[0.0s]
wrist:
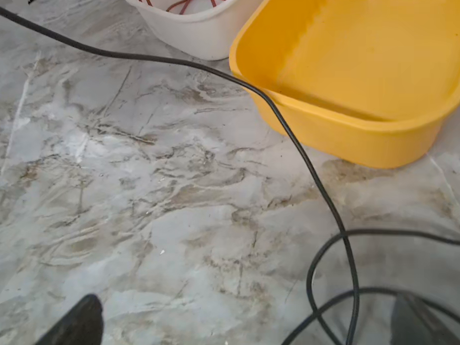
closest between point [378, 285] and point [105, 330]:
point [378, 285]
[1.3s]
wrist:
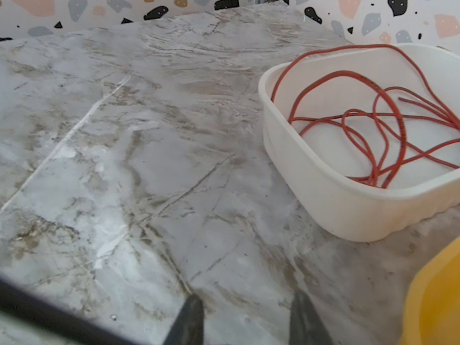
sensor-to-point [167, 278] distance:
23 centimetres
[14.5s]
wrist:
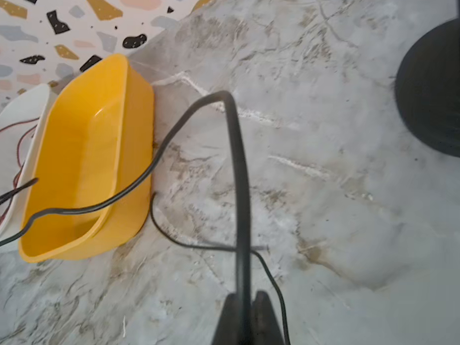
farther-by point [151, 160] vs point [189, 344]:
9 centimetres
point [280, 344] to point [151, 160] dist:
36 centimetres
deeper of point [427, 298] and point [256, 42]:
point [256, 42]
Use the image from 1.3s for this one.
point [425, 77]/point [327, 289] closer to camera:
point [327, 289]
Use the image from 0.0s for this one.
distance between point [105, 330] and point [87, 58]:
31 centimetres
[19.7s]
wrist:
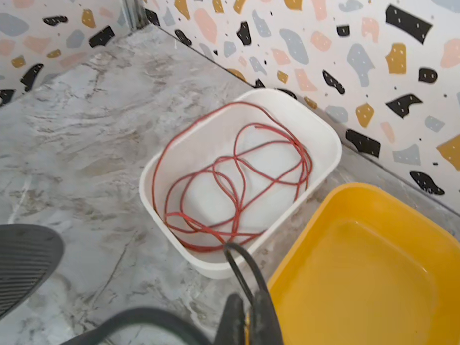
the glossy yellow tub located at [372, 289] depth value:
40 centimetres
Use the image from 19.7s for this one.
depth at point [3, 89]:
61 centimetres
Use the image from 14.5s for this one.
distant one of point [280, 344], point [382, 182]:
point [382, 182]
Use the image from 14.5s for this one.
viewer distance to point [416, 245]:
25 centimetres
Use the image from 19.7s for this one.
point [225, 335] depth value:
8 centimetres
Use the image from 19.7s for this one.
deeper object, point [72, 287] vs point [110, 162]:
point [110, 162]
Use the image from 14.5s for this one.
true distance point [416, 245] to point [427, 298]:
3 centimetres
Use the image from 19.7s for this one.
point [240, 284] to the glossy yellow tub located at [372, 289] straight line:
15 centimetres
